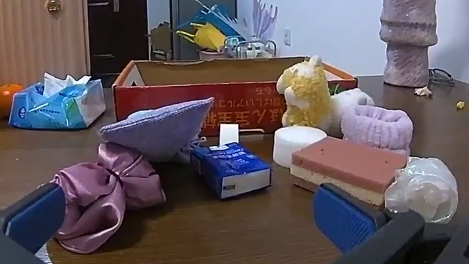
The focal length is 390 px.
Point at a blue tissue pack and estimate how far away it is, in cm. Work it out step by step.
Position in the image: (234, 171)
Opposite edges: (199, 174), (270, 166)
Span in the image = sqrt((270 - 199)^2 + (174 - 166)^2) = 71 px
Real span: about 6.8 cm
Distance = focal length * real span / span in the image = 390 * 6.8 / 71 = 37.4 cm
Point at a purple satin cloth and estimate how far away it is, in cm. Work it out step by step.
Position in the image: (121, 179)
Opposite edges: (77, 163), (120, 225)
Span in the image = sqrt((120 - 77)^2 + (225 - 163)^2) = 75 px
Real span: about 5.5 cm
Distance = focal length * real span / span in the image = 390 * 5.5 / 75 = 28.6 cm
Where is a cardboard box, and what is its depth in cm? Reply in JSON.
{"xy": [243, 87], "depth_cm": 49.8}
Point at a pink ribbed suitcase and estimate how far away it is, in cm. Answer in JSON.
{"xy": [20, 21], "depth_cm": 63.9}
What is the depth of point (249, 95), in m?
0.501
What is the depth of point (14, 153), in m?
0.460
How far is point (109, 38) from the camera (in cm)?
497.1
